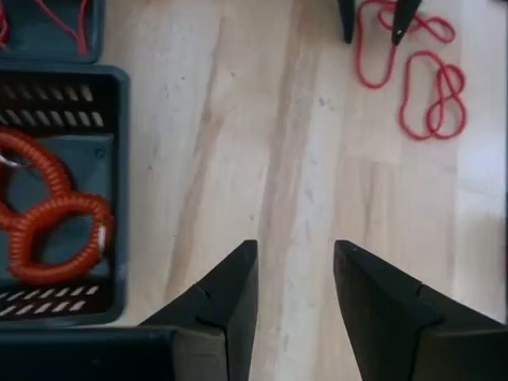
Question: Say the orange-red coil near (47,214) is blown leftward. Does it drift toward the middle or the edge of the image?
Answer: the edge

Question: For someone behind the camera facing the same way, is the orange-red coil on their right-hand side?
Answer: no

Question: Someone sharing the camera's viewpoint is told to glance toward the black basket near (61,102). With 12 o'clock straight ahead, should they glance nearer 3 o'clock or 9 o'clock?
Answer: 9 o'clock

